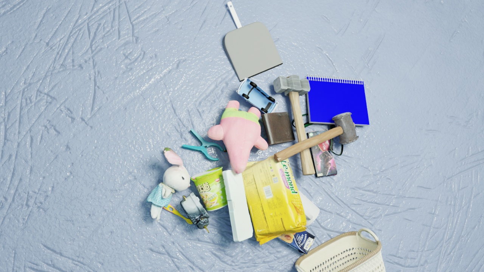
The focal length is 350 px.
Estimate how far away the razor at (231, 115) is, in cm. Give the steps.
Opposite edges: (235, 108), (223, 150)
Real span across the view ~ 13.8 cm
Span in the image = sqrt((235 - 223)**2 + (150 - 108)**2) = 44 px
Depth = focal length * real span / span in the image = 350 * 13.8 / 44 = 109.8 cm
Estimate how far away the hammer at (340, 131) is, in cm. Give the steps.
Opposite edges: (274, 154), (355, 129)
Real span across the view ~ 25.4 cm
Span in the image = sqrt((355 - 274)**2 + (154 - 129)**2) = 85 px
Depth = focal length * real span / span in the image = 350 * 25.4 / 85 = 104.6 cm
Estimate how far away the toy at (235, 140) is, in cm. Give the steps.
Opposite edges: (231, 100), (240, 173)
Real span across the view ~ 21.5 cm
Span in the image = sqrt((240 - 231)**2 + (173 - 100)**2) = 74 px
Depth = focal length * real span / span in the image = 350 * 21.5 / 74 = 101.7 cm
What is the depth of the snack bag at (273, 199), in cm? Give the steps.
Opposite edges: (269, 156), (293, 233)
Real span across the view ~ 23.3 cm
Span in the image = sqrt((293 - 269)**2 + (233 - 156)**2) = 81 px
Depth = focal length * real span / span in the image = 350 * 23.3 / 81 = 100.7 cm
